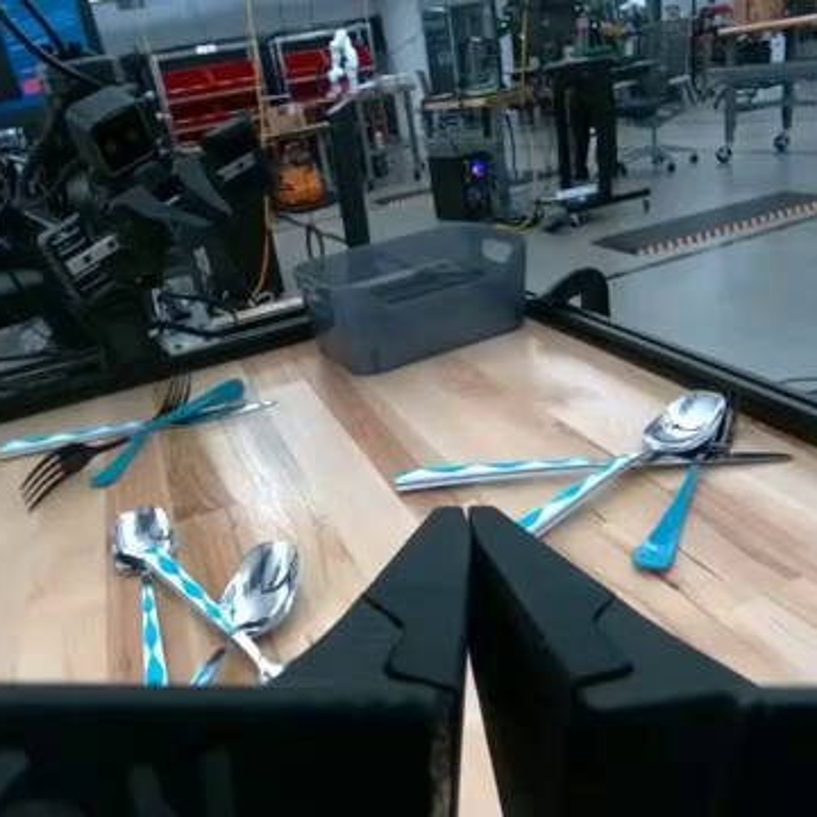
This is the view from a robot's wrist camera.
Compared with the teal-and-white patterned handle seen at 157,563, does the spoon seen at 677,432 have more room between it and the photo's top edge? no
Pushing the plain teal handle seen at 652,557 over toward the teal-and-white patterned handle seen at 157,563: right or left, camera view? left
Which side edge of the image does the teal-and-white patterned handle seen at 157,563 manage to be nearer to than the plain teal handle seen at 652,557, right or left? left
